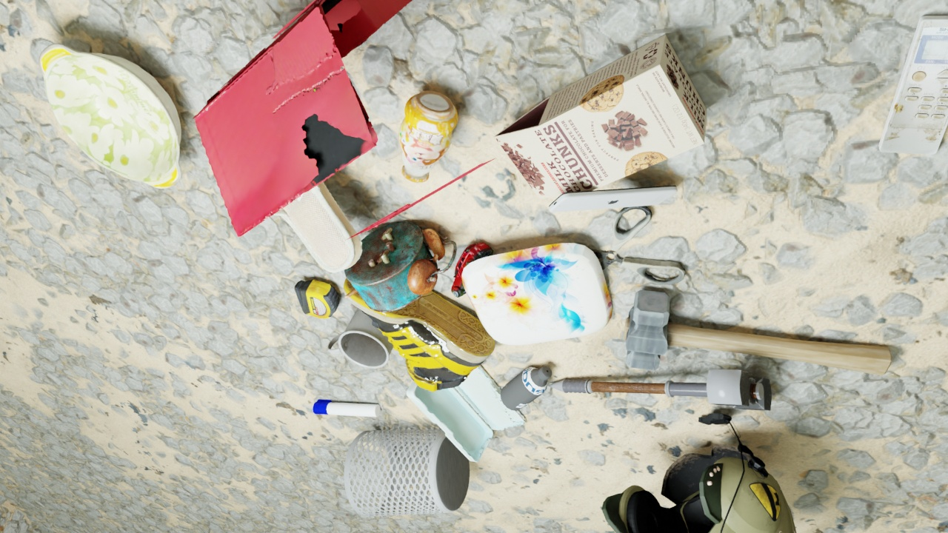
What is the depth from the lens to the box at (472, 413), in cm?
113.3
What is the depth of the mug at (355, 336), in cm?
108.3
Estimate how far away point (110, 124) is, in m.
0.880
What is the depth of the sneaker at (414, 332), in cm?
102.4
